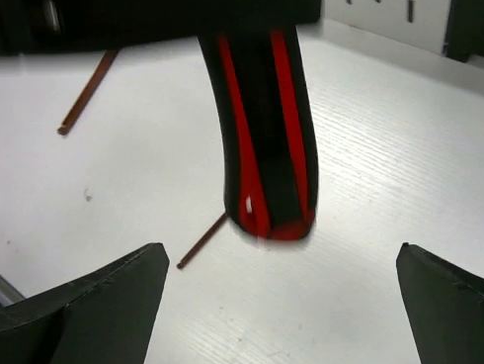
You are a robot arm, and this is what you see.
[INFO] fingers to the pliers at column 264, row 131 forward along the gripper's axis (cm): 3.0
